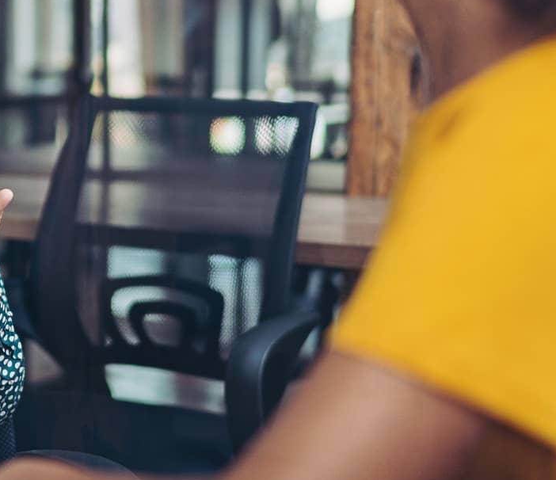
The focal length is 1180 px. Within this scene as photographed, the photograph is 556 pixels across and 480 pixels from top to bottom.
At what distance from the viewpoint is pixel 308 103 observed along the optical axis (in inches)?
79.0

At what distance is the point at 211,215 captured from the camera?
7.17 feet

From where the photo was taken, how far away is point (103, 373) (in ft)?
6.69

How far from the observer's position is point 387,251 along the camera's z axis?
0.59 m

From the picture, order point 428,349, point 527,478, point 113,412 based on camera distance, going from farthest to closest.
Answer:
point 113,412, point 527,478, point 428,349

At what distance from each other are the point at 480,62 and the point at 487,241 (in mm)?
179

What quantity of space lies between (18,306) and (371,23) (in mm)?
1686

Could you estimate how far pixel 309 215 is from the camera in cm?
284

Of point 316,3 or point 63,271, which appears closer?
point 63,271

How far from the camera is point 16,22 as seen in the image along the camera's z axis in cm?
828

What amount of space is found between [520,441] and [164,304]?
5.02ft

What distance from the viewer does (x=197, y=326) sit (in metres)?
2.08

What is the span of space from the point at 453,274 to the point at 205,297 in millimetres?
1542

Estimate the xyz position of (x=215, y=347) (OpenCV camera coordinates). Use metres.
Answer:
(-0.11, 0.19, 2.07)

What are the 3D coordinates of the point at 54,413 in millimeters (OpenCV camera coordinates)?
(-324, 251, 1712)

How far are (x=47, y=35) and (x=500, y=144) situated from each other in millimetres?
7406

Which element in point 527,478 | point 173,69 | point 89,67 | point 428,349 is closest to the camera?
point 428,349

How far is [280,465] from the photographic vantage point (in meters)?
0.56

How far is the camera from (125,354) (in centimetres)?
208

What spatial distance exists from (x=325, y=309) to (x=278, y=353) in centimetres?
53

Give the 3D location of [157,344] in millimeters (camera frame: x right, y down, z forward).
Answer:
(-214, 185, 2096)

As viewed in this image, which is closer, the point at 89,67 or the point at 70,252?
the point at 70,252

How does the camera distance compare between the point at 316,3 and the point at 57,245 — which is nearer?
the point at 57,245
